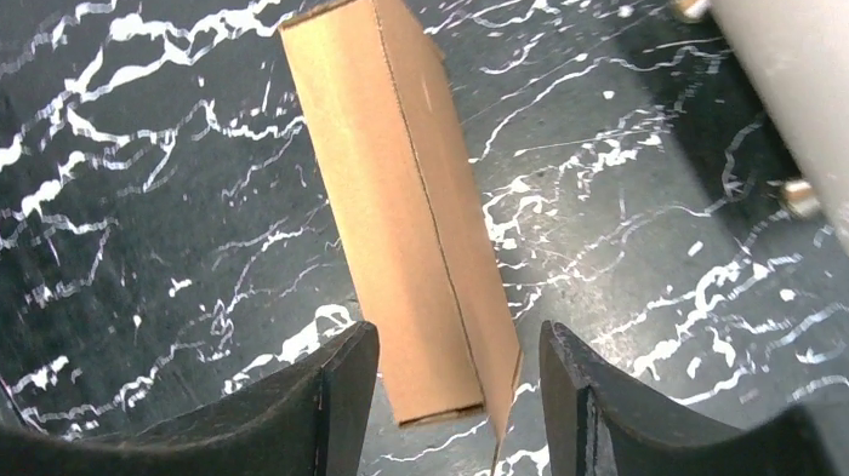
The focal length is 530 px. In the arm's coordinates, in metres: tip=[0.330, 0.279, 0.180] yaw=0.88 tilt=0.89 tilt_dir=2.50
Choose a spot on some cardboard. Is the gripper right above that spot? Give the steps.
Cardboard: at (365, 58)
Going straight down, the gripper lands at: (467, 320)
Gap right in the picture ≈ -0.043 m
Gap up in the picture ≈ 0.107 m
Picture right, in the arm's axes = (cos(yaw), sin(yaw)) = (cos(0.88), sin(0.88)) = (0.637, 0.771)
Picture up, in the arm's axes = (-sin(yaw), cos(yaw)) = (-0.771, 0.637)
Move = gap right * picture right + gap up * picture up = -0.043 * (0.637, 0.771) + 0.107 * (-0.771, 0.637) = (-0.110, 0.035) m
Goal = tip + move = (0.330, 0.279) + (-0.110, 0.035) = (0.220, 0.314) m
Distance to move = sqrt((-0.110)^2 + 0.035^2) = 0.115 m
Lined up (within 0.02 m)? 0.115 >= 0.02, so no
